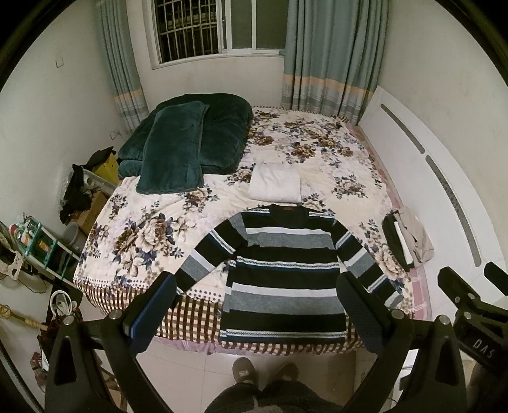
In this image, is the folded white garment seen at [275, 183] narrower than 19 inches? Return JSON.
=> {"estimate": true}
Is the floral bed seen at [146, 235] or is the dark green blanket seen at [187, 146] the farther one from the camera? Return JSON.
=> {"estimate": "dark green blanket"}
